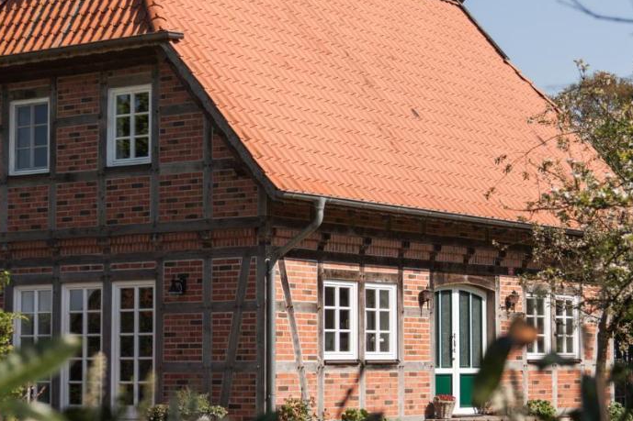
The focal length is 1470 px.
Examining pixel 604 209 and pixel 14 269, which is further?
pixel 14 269

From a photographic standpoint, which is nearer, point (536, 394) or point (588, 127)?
point (588, 127)

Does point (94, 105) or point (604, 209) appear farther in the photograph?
point (94, 105)

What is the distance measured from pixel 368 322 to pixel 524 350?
371 cm

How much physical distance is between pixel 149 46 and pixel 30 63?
2089mm

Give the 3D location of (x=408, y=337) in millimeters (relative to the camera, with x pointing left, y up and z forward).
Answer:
(-1211, -1683, 19328)

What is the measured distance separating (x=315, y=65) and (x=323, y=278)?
3565 millimetres

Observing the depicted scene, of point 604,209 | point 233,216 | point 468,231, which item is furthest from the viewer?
point 468,231

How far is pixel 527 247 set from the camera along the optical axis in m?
21.6

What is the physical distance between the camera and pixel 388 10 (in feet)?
78.7

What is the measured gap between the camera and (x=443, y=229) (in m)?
19.9

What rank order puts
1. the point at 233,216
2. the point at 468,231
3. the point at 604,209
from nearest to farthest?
the point at 604,209 < the point at 233,216 < the point at 468,231

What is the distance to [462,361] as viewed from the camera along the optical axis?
811 inches

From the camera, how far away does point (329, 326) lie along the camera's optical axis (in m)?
18.2

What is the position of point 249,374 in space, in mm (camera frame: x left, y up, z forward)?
(766, -1885, 16911)

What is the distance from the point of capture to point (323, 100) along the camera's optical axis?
1932 cm

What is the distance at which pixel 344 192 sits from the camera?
17.5 meters

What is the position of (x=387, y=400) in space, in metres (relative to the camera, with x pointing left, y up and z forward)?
(-0.91, -2.44, 18.86)

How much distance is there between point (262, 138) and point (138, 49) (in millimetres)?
2033

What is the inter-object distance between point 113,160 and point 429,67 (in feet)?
21.8

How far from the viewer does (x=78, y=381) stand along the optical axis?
743 inches

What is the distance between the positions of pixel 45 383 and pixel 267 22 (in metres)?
5.63

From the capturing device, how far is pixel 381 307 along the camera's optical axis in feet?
62.4
